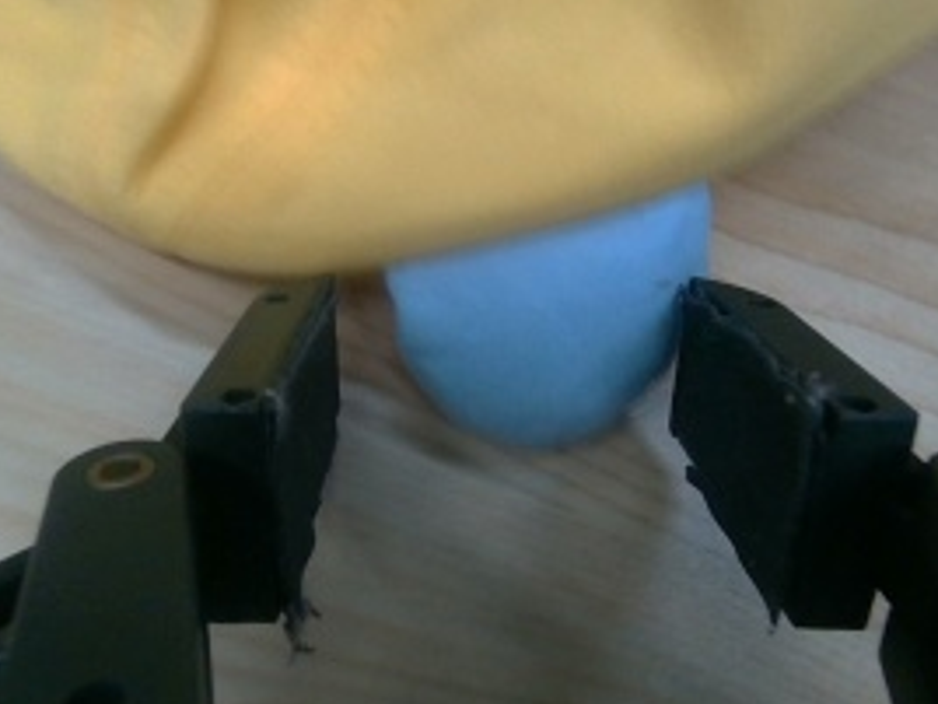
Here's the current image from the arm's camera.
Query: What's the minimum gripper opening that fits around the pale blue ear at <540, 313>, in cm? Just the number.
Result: 3.6
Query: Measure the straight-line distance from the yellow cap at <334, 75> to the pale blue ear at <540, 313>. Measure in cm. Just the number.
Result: 4.2
